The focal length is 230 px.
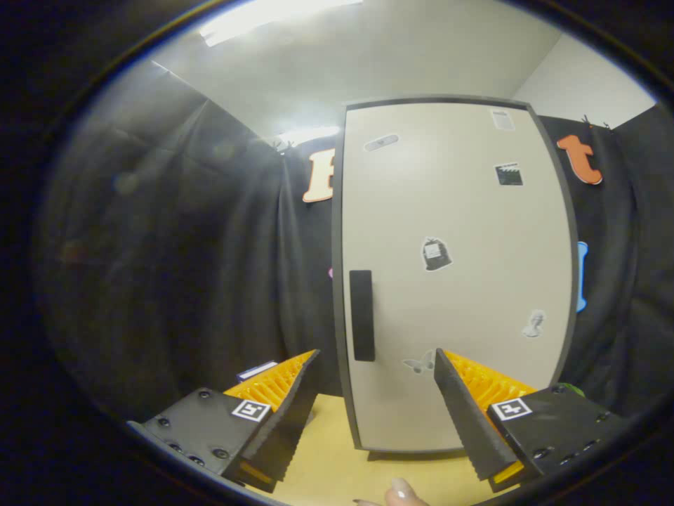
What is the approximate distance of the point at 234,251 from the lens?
833 millimetres

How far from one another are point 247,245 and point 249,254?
4.0 centimetres

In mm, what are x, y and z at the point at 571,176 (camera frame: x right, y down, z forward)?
(849, -362, 473)

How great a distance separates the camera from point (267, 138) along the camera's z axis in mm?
980

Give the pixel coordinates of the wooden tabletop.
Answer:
(325,464)

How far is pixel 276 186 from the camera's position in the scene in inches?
41.96

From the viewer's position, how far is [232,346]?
0.742 metres

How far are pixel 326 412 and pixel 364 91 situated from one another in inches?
86.99

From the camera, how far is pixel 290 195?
1044mm

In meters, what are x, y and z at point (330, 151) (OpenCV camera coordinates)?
(-0.054, -0.543, 0.988)

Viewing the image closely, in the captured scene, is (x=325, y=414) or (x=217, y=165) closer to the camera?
(x=325, y=414)

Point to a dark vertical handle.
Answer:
(362, 315)

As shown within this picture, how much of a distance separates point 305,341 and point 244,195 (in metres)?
0.745

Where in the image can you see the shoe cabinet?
[454,274]

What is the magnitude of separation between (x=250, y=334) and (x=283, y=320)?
0.185 meters

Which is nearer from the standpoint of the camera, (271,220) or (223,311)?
(223,311)

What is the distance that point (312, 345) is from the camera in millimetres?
908

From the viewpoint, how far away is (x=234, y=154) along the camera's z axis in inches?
31.59

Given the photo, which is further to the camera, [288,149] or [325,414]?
[288,149]

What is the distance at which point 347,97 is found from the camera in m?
1.445
